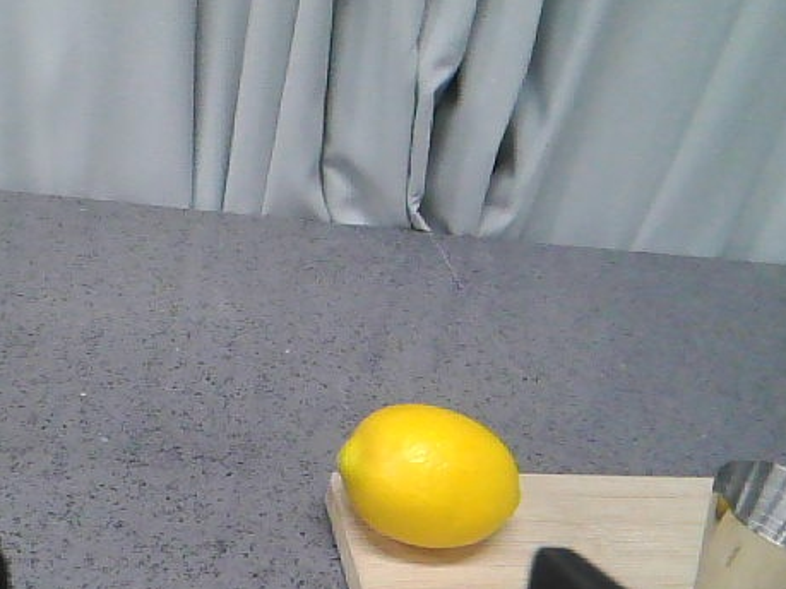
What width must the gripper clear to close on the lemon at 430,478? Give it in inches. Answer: roughly 3.1 in
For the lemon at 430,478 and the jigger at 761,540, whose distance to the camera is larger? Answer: the lemon
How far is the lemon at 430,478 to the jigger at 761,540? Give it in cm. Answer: roughly 12.5 cm
